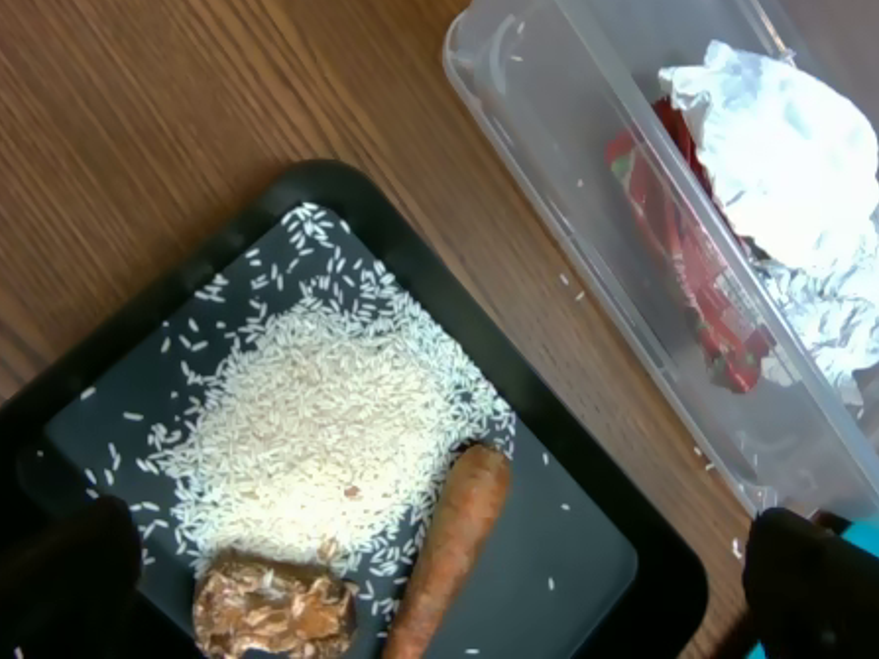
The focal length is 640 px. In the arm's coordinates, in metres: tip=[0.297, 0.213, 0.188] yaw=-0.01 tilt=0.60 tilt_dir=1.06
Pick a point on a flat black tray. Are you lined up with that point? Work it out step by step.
Flat black tray: pixel (109, 394)
Spot straight below the gripper: (305, 408)
Gap right in the image: about -0.077 m
Gap up in the image: about 0.007 m
Image right, in the arm's axes = (cos(yaw), sin(yaw)) = (cos(-0.01), sin(-0.01)) = (1.000, -0.010)
Image up, in the arm's axes = (-sin(yaw), cos(yaw)) = (0.010, 1.000)
Move = gap right * image right + gap up * image up = -0.077 * (1.000, -0.010) + 0.007 * (0.010, 1.000) = (-0.077, 0.008) m
Target = tip + move = (0.297, 0.213) + (-0.077, 0.008) = (0.220, 0.221) m
Length of the move = sqrt((-0.077)^2 + 0.008^2) = 0.077 m
Lined up (within 0.02 m)? 0.077 >= 0.02, so no
